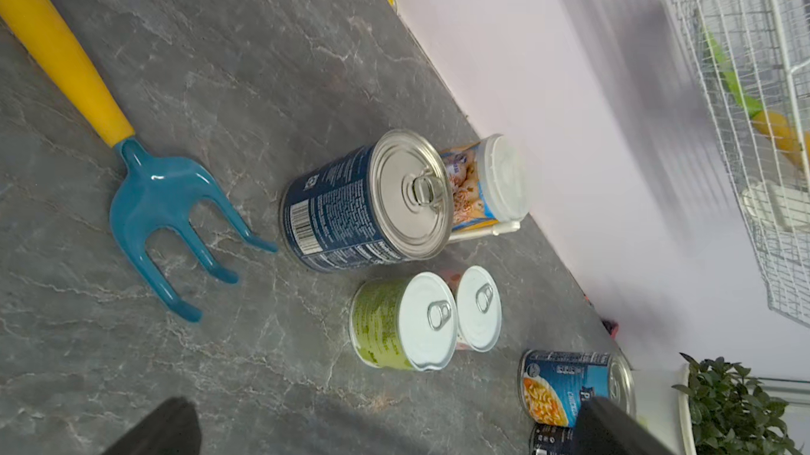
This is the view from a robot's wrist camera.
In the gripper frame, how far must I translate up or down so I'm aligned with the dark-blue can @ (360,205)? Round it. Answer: 3 centimeters down
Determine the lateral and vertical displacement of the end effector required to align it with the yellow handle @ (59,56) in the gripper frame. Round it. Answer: 18 centimeters to the left and 5 centimeters up
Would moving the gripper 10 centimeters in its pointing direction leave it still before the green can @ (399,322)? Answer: yes
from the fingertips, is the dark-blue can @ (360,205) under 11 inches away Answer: yes
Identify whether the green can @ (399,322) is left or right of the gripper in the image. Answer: right
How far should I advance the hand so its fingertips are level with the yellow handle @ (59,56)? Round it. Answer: 17 centimeters
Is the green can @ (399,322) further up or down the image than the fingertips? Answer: up
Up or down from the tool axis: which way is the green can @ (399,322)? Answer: down
